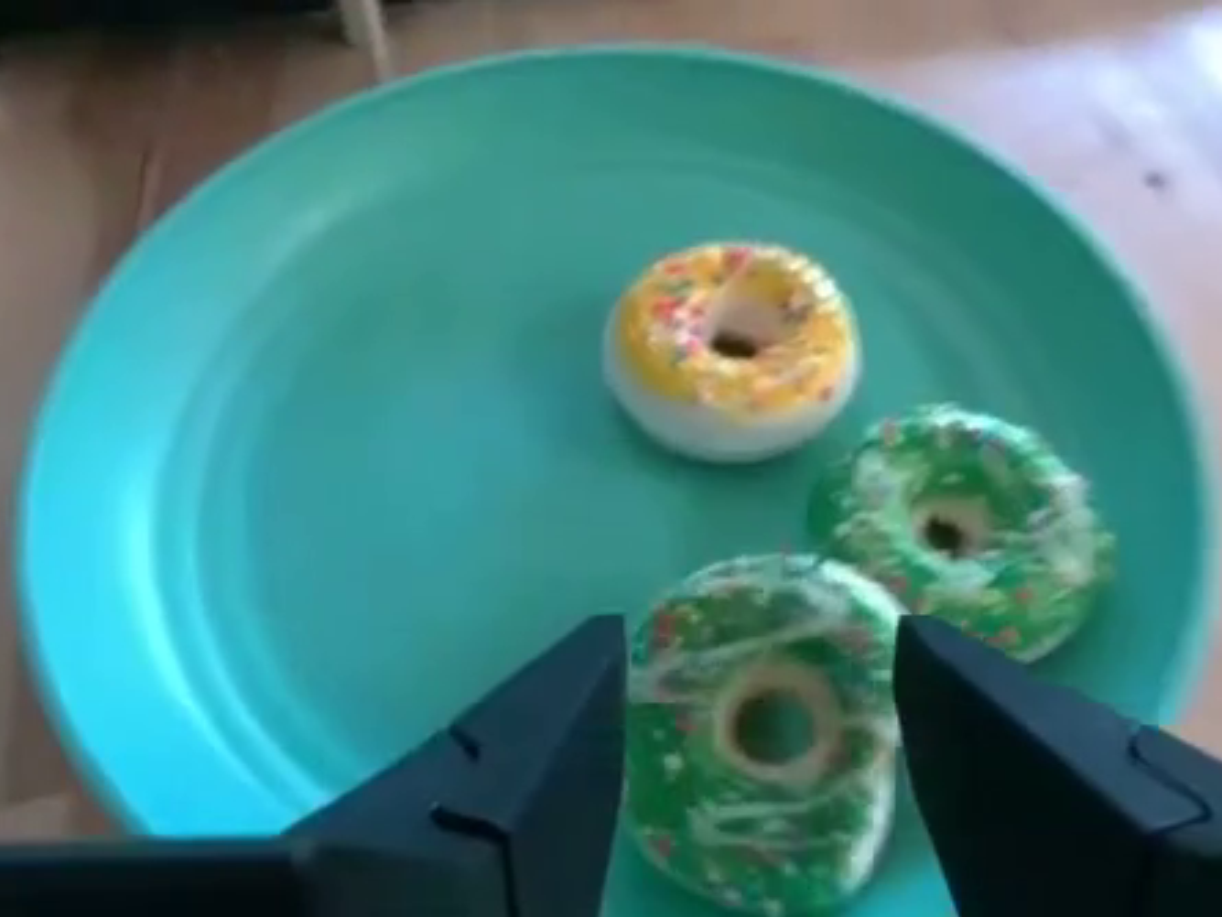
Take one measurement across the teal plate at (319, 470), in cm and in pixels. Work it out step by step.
Real size ~ 19.5 cm
Edge pixels: (26, 489), (1162, 345)
Apparent size = sqrt((1162 - 26)**2 + (489 - 345)**2) = 1145 px
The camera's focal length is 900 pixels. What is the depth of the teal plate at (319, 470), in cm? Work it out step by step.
Depth = focal length * real size / apparent size = 900 * 19.5 / 1145 = 15.3 cm
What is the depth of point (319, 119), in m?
0.190
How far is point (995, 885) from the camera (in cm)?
8.2
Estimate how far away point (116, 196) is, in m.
0.216
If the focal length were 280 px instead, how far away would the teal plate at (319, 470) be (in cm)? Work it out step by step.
Depth = focal length * real size / apparent size = 280 * 19.5 / 1145 = 4.8 cm
